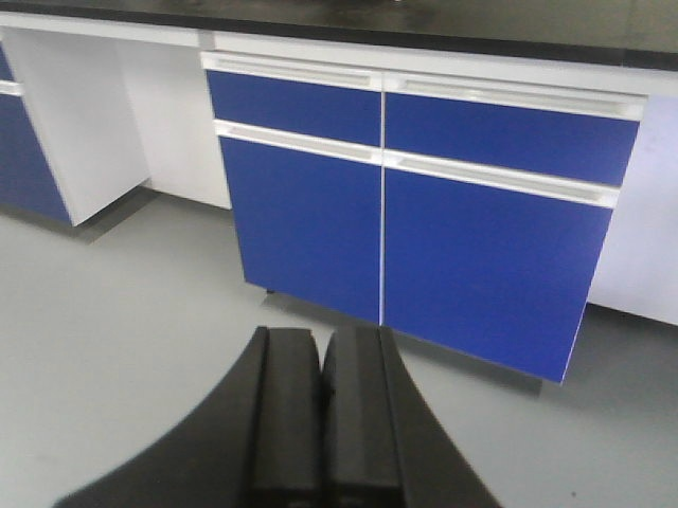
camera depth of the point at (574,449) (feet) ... 3
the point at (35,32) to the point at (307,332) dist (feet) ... 5
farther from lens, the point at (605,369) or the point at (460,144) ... point at (605,369)
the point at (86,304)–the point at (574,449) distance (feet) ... 4
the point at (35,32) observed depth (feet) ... 4
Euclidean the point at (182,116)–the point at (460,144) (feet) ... 3
